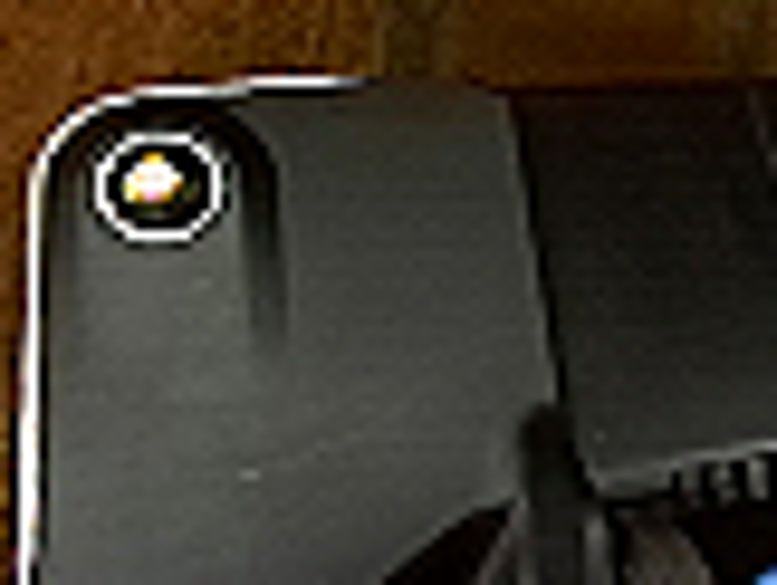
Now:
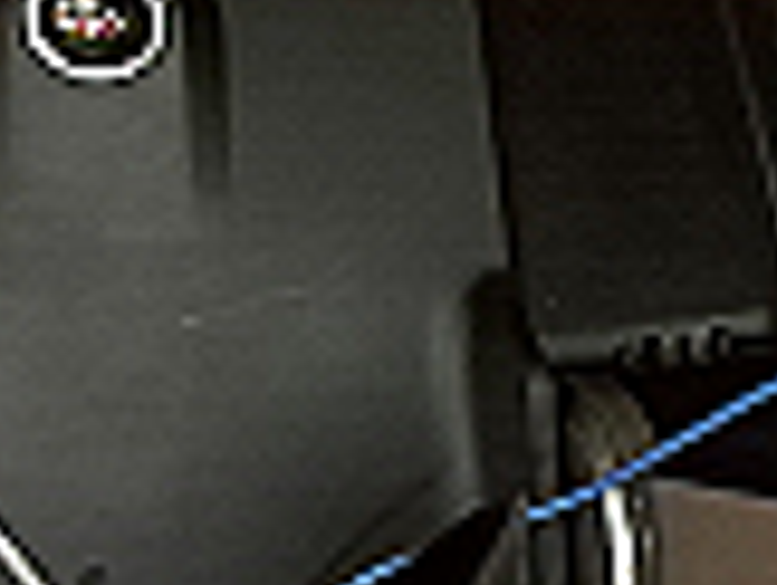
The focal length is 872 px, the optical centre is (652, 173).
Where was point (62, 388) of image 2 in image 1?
[128, 550]
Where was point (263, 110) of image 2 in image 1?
[318, 260]
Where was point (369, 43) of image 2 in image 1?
[416, 187]
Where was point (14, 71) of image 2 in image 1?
[85, 239]
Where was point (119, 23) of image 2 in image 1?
[179, 188]
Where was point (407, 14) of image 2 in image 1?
[452, 157]
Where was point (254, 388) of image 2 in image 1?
[312, 541]
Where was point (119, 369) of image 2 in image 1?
[183, 528]
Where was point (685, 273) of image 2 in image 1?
[735, 396]
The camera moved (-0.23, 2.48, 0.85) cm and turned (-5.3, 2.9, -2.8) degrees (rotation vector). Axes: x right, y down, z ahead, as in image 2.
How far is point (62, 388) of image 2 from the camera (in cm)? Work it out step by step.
Match in image 1: (128, 550)
Lens distortion: small
Corrected for the turn = (128, 550) rotated by (5.3, -2.9, 2.8) degrees = (69, 441)
Parallax in y = 441 - 388 = 53 px
Pixels from centre = 441 - 173 = 268 px
Depth = (focal length × move down - pixels from centre × move ahead) / parallax = (872 × 2.48 - 268 × 0.85) / 53 = (2162.56 - 227.8) / 53 = 1934.76 / 53 = 36.5 cm
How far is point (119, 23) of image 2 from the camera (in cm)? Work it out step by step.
Match in image 1: (179, 188)
Lens distortion: small
Corrected for the turn = (179, 188) rotated by (5.3, -2.9, 2.8) degrees = (120, 81)
Parallax in y = 81 - 23 = 58 px
Pixels from centre = 81 - 173 = -92 px
Depth = (focal length × move down - pixels from centre × move ahead) / parallax = (872 × 2.48 - (-92) × 0.85) / 58 = (2162.56 - (-78.2)) / 58 = 2240.76 / 58 = 38.6 cm
